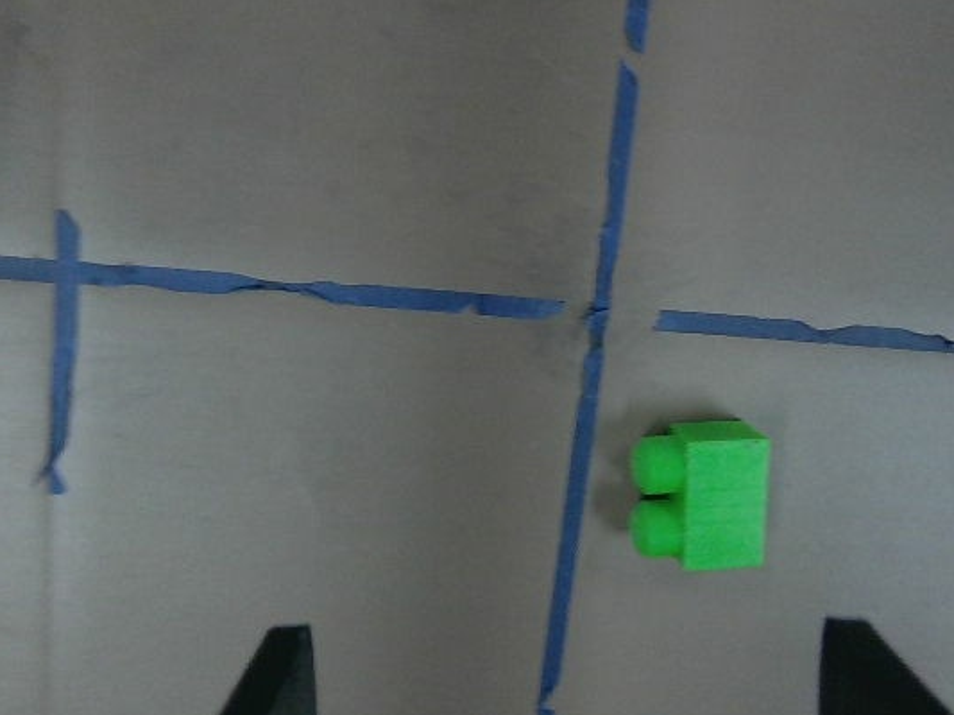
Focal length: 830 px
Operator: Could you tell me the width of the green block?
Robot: approx. 5.7 cm
